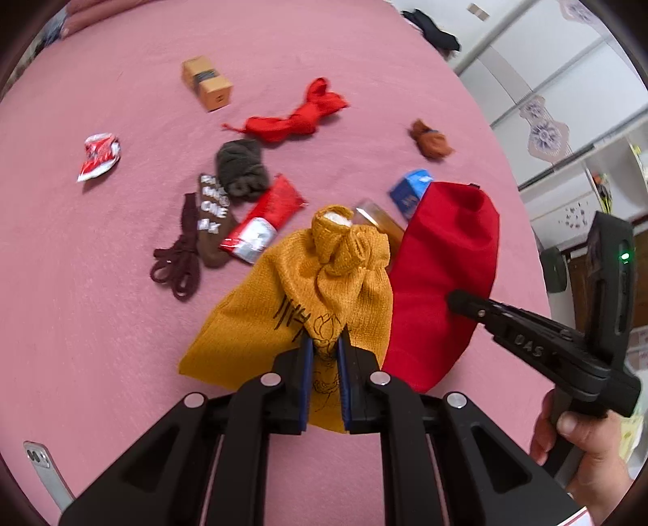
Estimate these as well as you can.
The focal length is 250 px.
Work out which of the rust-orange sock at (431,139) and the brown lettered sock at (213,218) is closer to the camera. brown lettered sock
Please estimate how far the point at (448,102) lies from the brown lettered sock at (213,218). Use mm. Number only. 646
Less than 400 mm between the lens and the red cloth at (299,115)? Yep
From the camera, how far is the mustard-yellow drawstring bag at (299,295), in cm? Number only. 10.6
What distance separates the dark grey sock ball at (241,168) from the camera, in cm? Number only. 22.0
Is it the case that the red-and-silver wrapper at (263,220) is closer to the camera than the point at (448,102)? Yep
